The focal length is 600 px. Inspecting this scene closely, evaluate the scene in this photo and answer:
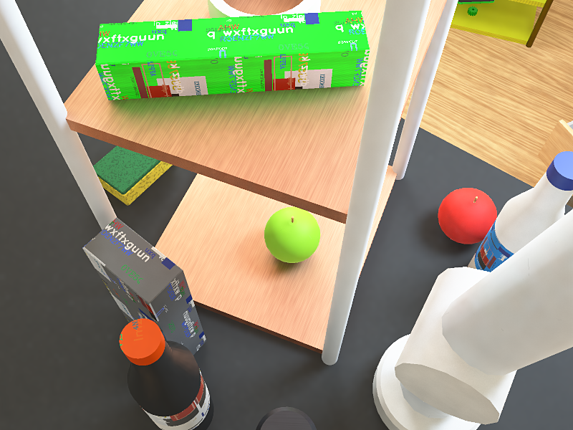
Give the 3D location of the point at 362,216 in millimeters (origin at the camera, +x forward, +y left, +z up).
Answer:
(379, -49, -1)

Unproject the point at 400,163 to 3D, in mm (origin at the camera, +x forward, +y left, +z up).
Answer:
(751, -143, 65)

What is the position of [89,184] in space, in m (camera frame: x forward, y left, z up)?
(0.510, 0.169, 0.026)

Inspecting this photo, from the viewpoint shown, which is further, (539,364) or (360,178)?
(539,364)

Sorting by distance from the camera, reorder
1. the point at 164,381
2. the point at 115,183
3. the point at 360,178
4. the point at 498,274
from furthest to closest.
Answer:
1. the point at 115,183
2. the point at 164,381
3. the point at 498,274
4. the point at 360,178

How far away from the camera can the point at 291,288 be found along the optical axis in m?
0.687

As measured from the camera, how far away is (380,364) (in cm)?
62.2

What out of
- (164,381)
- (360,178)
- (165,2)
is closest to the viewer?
(360,178)

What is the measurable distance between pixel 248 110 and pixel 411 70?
0.636ft

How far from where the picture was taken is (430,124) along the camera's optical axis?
197.7cm

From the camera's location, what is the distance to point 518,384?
64.5cm

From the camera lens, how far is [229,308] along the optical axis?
26.53 inches

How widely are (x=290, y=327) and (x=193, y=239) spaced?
16.0 cm

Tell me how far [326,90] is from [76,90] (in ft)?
0.628

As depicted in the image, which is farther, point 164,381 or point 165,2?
point 165,2

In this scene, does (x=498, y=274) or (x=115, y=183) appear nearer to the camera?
(x=498, y=274)

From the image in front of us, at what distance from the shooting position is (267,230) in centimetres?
67.4

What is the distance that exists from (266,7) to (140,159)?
1.049ft

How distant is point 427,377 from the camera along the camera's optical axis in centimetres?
47.0

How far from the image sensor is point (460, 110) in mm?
2008

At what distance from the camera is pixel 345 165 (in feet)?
1.383

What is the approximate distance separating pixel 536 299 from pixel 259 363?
37.3 centimetres

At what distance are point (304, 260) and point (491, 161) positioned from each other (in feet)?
4.559
